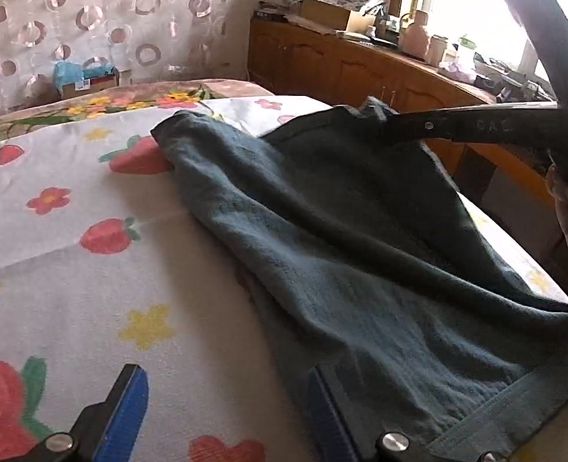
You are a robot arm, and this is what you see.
* **greater camera distance (point <190, 49>, point <5, 35>):** point <190, 49>
* **camera depth of point <287, 333> (millimetres):** 153
* **point <215, 82> camera distance (millimetres):** 1398
* **depth separation point <107, 440> to point <107, 295> (millimetres):** 95
* **point <190, 49> ↔ point <242, 47> distance (millimetres):** 352
